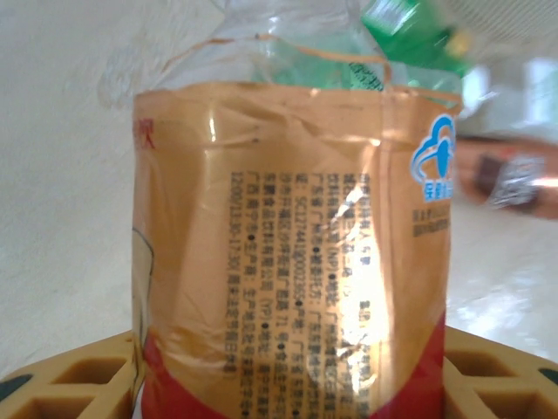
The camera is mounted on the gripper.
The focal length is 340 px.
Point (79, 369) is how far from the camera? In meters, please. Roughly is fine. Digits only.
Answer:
0.07
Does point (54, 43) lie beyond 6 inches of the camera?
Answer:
Yes.
